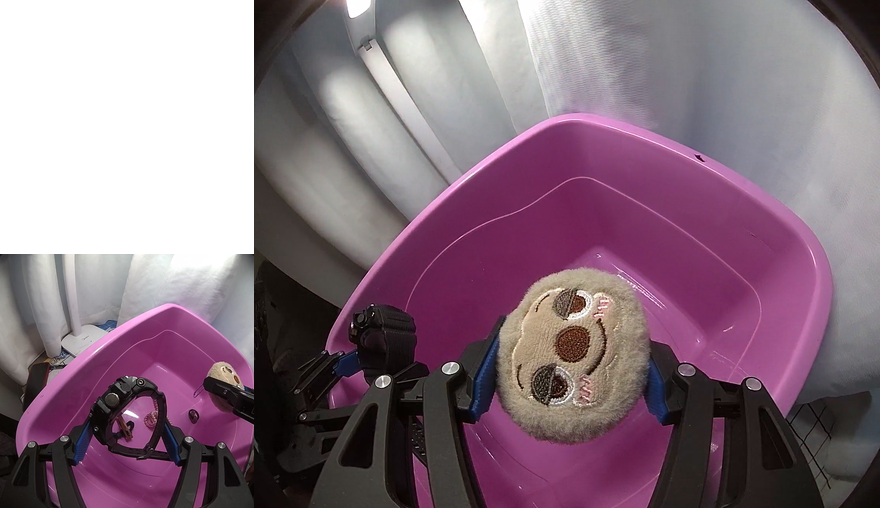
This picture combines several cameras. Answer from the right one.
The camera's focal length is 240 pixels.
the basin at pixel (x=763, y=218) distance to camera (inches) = 4
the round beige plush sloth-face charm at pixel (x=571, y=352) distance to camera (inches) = 3
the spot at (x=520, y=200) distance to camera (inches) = 9
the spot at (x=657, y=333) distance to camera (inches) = 10
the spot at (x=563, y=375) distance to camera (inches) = 3
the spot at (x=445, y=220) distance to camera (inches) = 7
